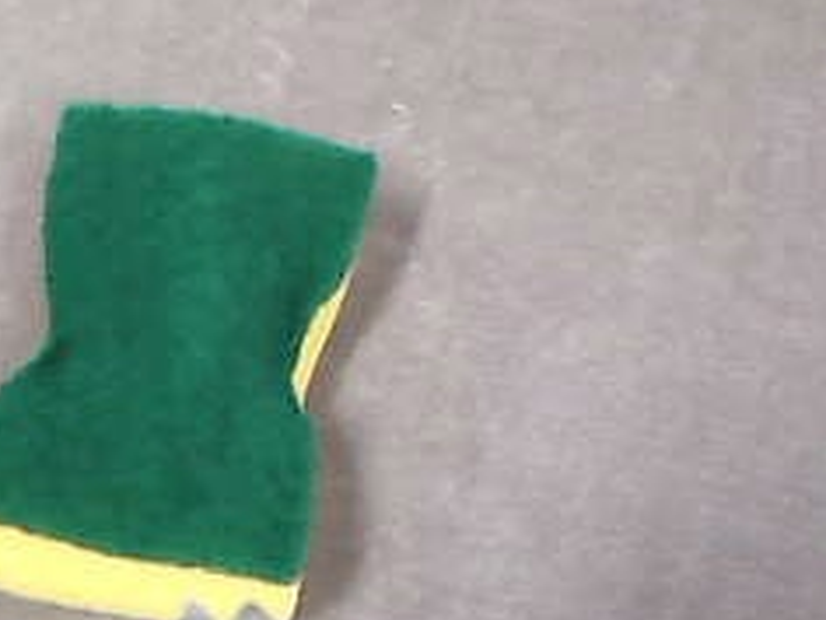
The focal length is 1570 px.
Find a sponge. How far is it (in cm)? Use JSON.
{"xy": [138, 478], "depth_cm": 29.0}
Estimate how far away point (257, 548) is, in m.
0.284
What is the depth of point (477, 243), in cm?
35.9
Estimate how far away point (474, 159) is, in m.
0.372
